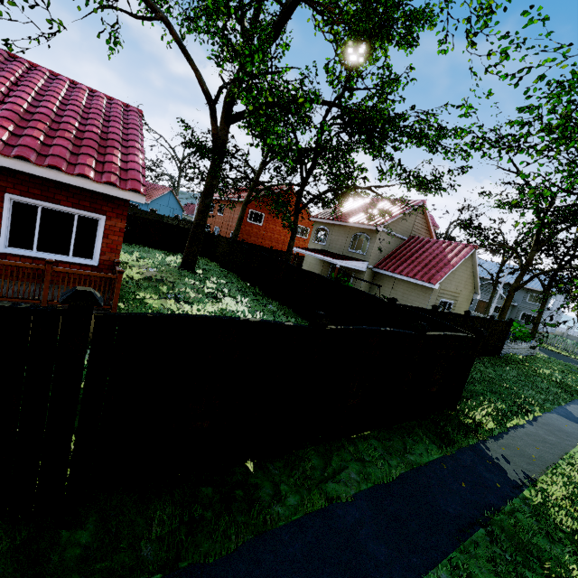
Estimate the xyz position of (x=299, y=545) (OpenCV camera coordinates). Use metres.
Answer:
(0.13, 3.25, 3.66)

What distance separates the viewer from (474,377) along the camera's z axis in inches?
487

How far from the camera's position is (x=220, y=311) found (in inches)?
481

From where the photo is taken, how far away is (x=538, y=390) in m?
13.4

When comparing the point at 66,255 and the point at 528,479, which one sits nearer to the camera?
the point at 528,479

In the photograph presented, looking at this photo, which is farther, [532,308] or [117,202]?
[532,308]

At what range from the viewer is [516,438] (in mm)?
8156

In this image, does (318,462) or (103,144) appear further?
(103,144)

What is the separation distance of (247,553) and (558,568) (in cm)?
469

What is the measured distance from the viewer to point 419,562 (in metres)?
3.87

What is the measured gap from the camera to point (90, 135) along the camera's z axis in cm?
824

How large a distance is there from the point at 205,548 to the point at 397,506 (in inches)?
122

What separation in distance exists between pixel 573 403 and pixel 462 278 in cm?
992

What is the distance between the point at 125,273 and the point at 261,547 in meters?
13.1

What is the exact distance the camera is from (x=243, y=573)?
10.5 ft

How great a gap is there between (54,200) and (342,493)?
358 inches

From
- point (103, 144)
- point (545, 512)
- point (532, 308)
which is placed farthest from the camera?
point (532, 308)

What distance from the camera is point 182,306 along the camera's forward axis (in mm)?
11398

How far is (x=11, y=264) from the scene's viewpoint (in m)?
5.73

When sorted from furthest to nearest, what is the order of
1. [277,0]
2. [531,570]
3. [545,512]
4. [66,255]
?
[277,0], [66,255], [545,512], [531,570]

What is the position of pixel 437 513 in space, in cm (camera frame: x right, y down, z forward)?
(245, 370, 477)

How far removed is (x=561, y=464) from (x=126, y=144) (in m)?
15.1

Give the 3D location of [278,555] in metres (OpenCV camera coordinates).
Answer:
(-0.12, 3.21, 3.48)
